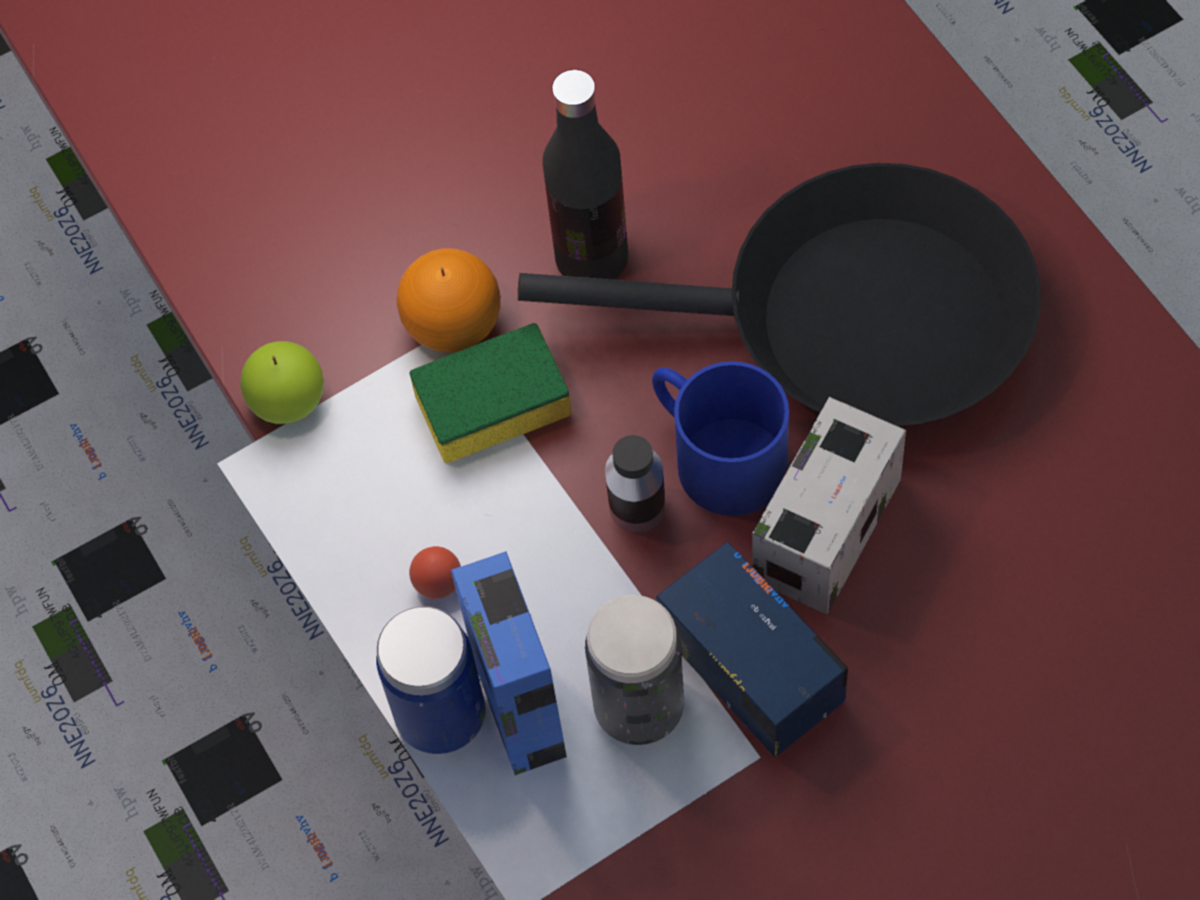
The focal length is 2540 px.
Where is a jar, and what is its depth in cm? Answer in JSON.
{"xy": [430, 680], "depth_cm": 175.6}
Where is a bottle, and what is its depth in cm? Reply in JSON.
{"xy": [584, 186], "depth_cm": 192.0}
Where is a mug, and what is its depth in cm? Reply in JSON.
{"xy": [728, 429], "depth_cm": 197.3}
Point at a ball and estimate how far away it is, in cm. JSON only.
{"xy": [433, 572], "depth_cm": 189.2}
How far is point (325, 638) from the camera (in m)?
2.807
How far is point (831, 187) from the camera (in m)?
2.036
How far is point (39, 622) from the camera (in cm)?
283.5
